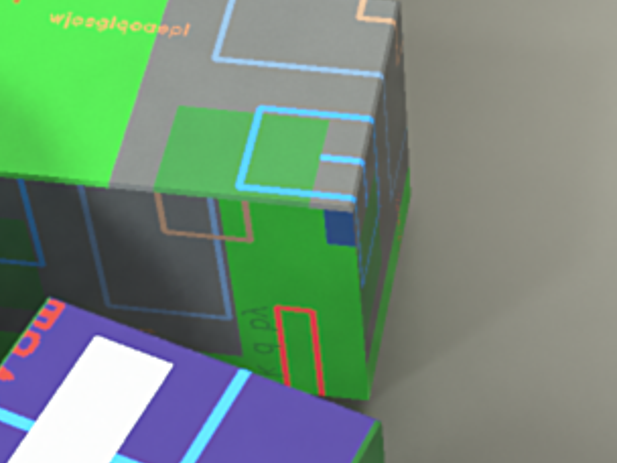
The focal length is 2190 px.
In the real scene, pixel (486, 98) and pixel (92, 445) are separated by 22.6 centimetres, point to point.
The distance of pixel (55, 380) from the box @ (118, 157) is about 10.2 centimetres.
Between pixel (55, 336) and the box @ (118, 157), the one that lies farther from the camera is the box @ (118, 157).
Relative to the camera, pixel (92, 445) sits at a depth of 36.3 centimetres.
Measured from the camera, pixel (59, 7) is 49.5 centimetres away.
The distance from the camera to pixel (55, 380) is 37.2 centimetres.
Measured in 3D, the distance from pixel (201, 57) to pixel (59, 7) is 3.6 centimetres.
